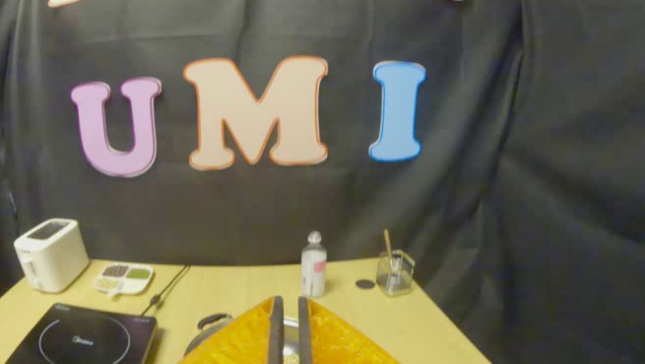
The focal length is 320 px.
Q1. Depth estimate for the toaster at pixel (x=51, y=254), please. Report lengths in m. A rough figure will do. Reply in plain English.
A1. The distance from the camera to the toaster at pixel (x=51, y=254) is 0.57 m.

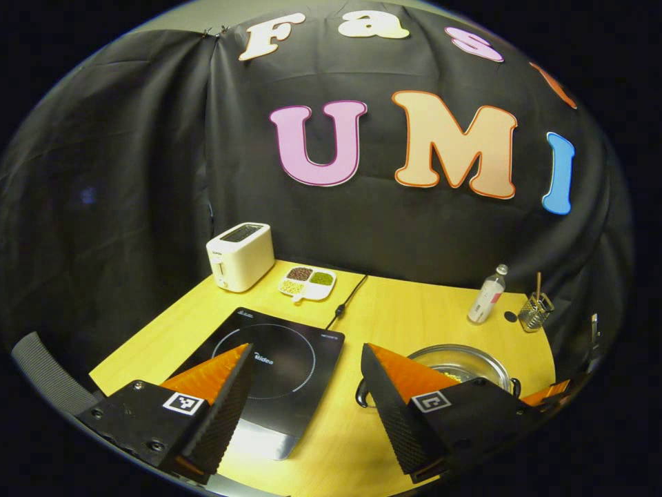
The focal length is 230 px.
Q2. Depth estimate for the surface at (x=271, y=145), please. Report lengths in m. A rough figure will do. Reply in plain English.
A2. The distance from the camera to the surface at (x=271, y=145) is 0.57 m.

